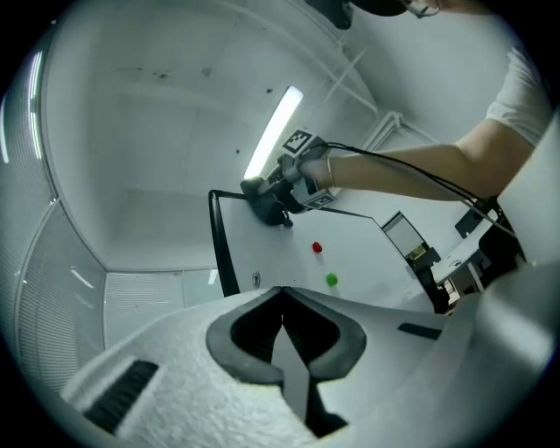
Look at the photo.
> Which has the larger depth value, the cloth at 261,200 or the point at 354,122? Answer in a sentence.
Given the cloth at 261,200 and the point at 354,122, the farther one from the lens is the point at 354,122.
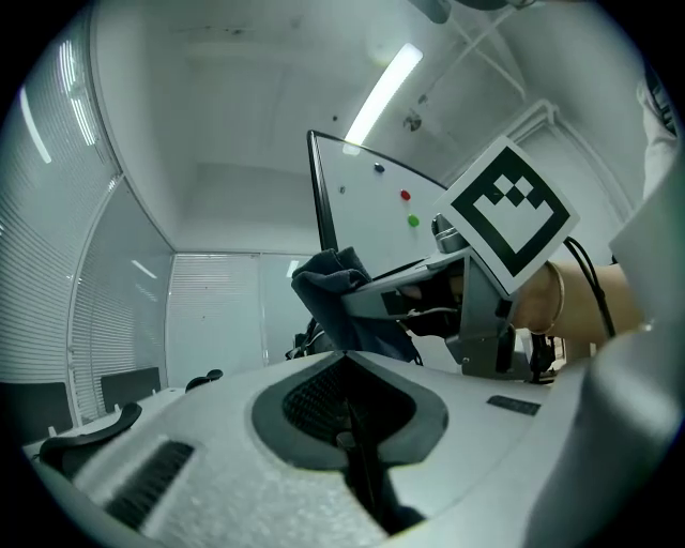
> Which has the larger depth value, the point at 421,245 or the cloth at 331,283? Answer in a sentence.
Given the point at 421,245 and the cloth at 331,283, the farther one from the lens is the point at 421,245.
